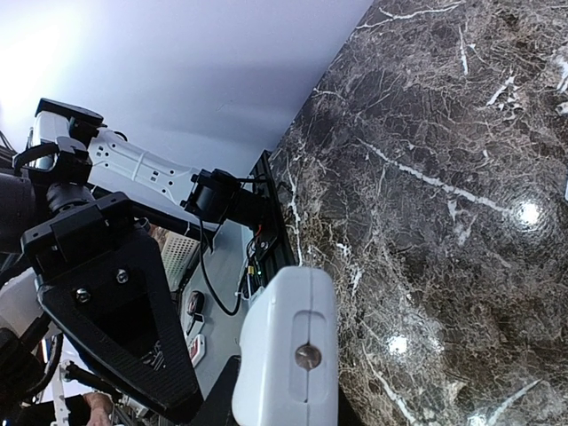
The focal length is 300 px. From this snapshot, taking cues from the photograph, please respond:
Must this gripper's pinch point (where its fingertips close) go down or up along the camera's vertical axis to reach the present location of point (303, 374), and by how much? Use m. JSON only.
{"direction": "up", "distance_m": 0.021}

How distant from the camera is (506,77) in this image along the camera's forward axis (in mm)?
203

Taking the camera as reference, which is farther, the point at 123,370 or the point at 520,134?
the point at 520,134

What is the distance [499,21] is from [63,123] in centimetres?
57.8

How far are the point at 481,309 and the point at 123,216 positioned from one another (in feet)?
0.774

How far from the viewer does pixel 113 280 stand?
0.411ft

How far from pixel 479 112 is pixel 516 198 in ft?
0.314

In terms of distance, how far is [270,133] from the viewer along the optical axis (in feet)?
2.262

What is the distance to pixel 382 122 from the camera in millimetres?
357

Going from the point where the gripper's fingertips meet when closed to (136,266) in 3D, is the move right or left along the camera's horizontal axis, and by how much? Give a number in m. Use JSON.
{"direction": "left", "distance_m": 0.066}

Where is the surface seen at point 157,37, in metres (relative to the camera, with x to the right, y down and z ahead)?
(-0.246, -0.366, 0.529)

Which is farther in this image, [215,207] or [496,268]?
[215,207]

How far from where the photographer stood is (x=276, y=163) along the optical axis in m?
0.627

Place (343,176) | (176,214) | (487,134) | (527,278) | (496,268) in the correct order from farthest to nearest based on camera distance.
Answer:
(176,214)
(343,176)
(487,134)
(496,268)
(527,278)

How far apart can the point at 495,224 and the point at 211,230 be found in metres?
0.737

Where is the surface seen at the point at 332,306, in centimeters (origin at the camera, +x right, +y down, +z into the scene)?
(1.2, 2.0, 6.4)

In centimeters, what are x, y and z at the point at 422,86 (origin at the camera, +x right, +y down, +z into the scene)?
(17.1, -14.9, 30.7)

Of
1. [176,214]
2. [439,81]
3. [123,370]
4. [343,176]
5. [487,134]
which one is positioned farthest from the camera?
[176,214]

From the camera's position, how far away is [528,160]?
0.172 metres

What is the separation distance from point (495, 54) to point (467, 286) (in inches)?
8.86

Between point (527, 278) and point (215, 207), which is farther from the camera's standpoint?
point (215, 207)

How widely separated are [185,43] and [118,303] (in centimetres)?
58.7

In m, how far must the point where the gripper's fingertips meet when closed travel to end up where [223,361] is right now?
0.465

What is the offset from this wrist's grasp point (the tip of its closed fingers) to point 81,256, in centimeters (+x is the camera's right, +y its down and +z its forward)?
(-9.5, -3.1, 3.3)

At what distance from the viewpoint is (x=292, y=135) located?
605 millimetres

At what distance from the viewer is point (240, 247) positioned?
24.64 inches

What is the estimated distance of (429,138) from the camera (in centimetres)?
27.7
